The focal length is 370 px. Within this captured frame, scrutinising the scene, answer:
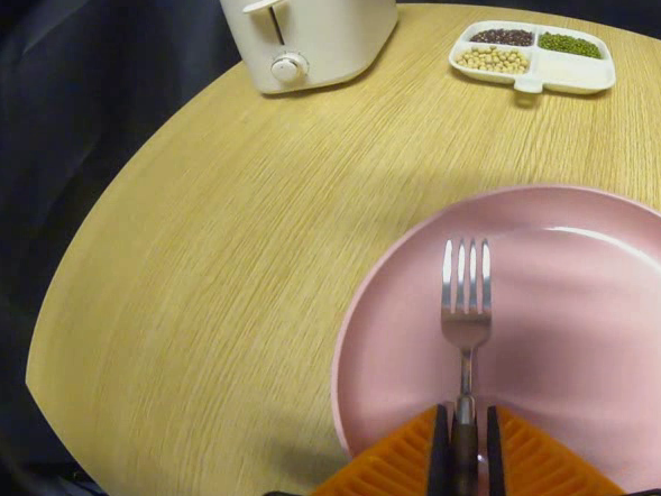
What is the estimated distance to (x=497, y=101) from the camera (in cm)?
27.1

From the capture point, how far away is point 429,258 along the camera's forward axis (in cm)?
18.3

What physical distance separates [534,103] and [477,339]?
0.243 m

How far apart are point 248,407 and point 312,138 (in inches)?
9.51

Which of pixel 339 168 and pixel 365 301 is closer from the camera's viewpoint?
pixel 365 301

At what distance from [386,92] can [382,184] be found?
0.139 metres

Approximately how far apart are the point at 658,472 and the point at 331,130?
14.05 inches

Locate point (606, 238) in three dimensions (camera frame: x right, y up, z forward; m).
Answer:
(0.153, 0.008, 0.164)

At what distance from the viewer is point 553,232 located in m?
0.179

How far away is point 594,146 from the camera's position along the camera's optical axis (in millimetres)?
213

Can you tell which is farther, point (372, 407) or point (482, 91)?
point (482, 91)

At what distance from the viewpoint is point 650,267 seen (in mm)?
144

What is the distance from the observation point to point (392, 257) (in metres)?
0.173

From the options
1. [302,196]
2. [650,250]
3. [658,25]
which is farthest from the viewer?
[658,25]

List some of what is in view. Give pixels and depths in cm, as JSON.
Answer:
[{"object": "plate", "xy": [594, 339], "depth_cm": 14.3}, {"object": "table", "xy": [236, 238], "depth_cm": 27.1}, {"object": "fork", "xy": [466, 305], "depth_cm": 16.3}, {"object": "cream toaster", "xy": [312, 14], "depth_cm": 26.5}]

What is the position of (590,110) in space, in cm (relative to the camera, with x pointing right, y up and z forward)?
(20.7, 14.3, 23.5)

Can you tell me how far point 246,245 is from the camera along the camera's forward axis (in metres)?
0.263

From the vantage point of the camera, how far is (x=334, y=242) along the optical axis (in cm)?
23.6
